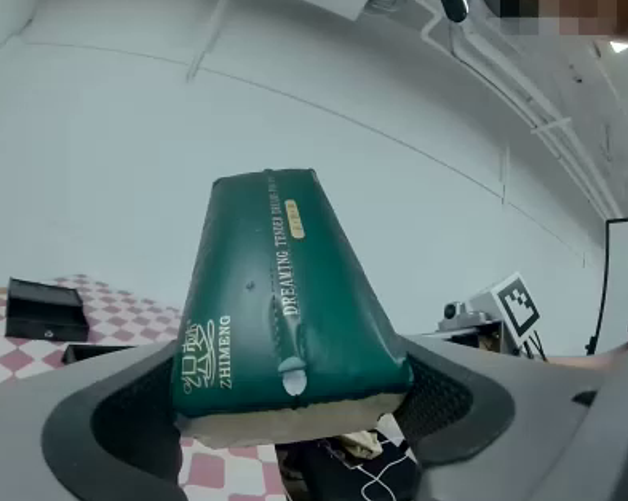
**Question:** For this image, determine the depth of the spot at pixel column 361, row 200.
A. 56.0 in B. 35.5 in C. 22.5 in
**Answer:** A.

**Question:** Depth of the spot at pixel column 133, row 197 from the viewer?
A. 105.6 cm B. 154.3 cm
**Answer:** A.

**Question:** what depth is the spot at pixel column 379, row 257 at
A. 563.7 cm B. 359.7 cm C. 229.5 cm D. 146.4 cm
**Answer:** D.

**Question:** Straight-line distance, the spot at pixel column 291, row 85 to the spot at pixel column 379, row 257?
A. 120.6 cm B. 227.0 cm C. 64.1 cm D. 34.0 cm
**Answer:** A.

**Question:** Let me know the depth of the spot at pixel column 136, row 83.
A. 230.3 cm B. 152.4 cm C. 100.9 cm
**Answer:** C.

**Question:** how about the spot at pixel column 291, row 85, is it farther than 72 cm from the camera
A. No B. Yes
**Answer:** B.

